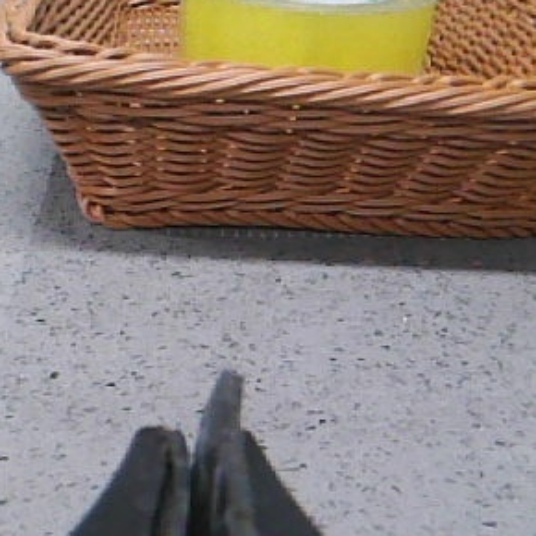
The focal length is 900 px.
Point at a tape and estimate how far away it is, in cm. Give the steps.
Location: (257, 10)
Edges: (182, 2), (430, 23)
Size in pixels = sqrt((430 - 182)^2 + (23 - 2)^2) = 249 px
Actual size ≈ 10.4 cm
Distance = focal length * actual size / size in pixels = 900 * 10.4 / 249 = 37.6 cm
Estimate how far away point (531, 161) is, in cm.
29.0
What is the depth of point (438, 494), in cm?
21.2
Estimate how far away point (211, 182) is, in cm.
30.1
